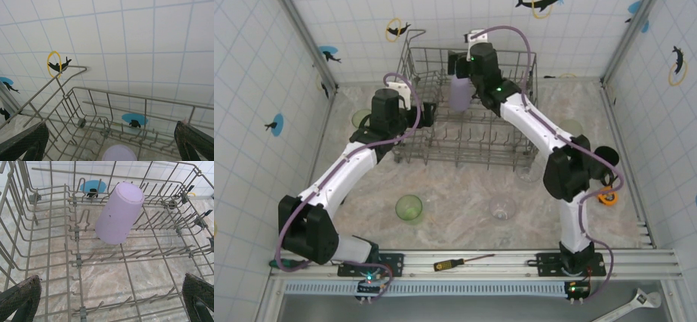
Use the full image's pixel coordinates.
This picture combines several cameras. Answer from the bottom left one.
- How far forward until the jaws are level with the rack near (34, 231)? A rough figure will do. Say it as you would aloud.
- Eleven inches.
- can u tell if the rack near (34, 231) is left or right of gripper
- Left.
